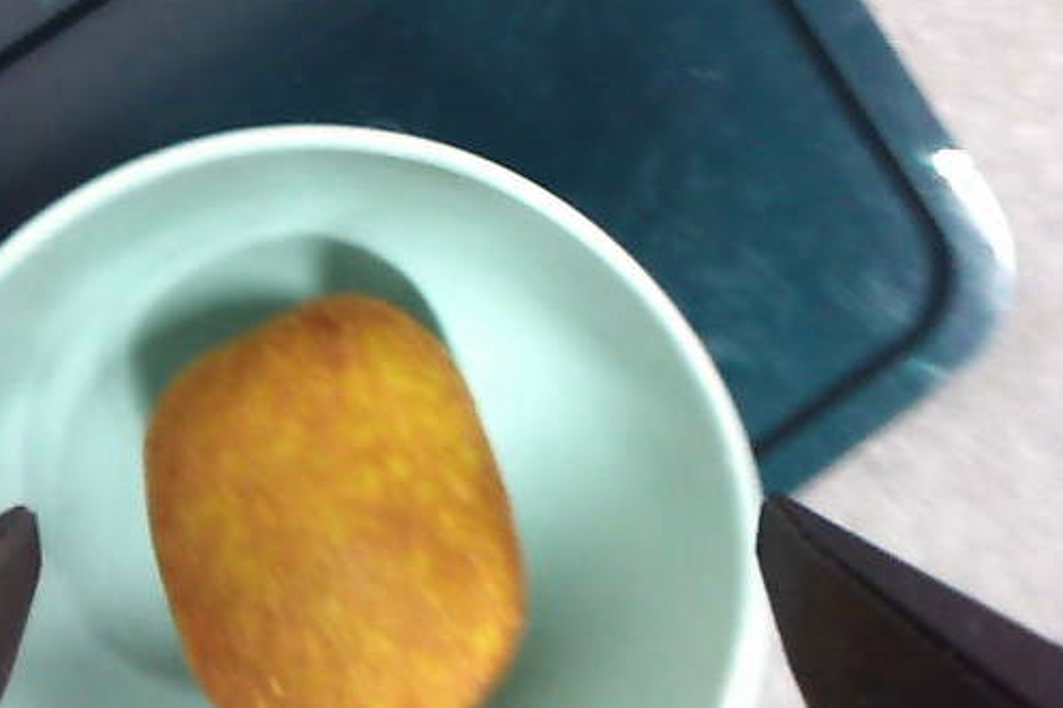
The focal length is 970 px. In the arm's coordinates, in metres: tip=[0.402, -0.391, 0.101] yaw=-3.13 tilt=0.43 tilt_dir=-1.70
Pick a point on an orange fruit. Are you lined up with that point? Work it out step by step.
Orange fruit: pixel (336, 548)
Where the gripper would land: (401, 503)
Error right in the picture: about -0.010 m
Error up in the picture: about -0.006 m
Picture right, in the arm's axes = (cos(yaw), sin(yaw)) = (cos(-3.13), sin(-3.13)) = (-1.000, -0.012)
Picture up, in the arm's axes = (-sin(yaw), cos(yaw)) = (0.012, -1.000)
Move = error right * picture right + error up * picture up = -0.010 * (-1.000, -0.012) + (-0.006) * (0.012, -1.000) = (0.010, 0.006) m
Target = tip + move = (0.402, -0.391) + (0.010, 0.006) = (0.412, -0.385) m
Length of the move = sqrt(0.010^2 + 0.006^2) = 0.012 m
Lined up (within 0.02 m)? 0.012 < 0.02, so yes
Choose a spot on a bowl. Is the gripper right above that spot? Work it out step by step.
Bowl: pixel (24, 394)
Where the gripper would land: (401, 503)
Error right in the picture: about -0.063 m
Error up in the picture: about 0.016 m
Picture right, in the arm's axes = (cos(yaw), sin(yaw)) = (cos(-3.13), sin(-3.13)) = (-1.000, -0.012)
Picture up, in the arm's axes = (-sin(yaw), cos(yaw)) = (0.012, -1.000)
Move = error right * picture right + error up * picture up = -0.063 * (-1.000, -0.012) + 0.016 * (0.012, -1.000) = (0.063, -0.015) m
Target = tip + move = (0.402, -0.391) + (0.063, -0.015) = (0.465, -0.406) m
Length of the move = sqrt(0.063^2 + (-0.015)^2) = 0.065 m
Lined up (within 0.02 m)? 0.065 >= 0.02, so no
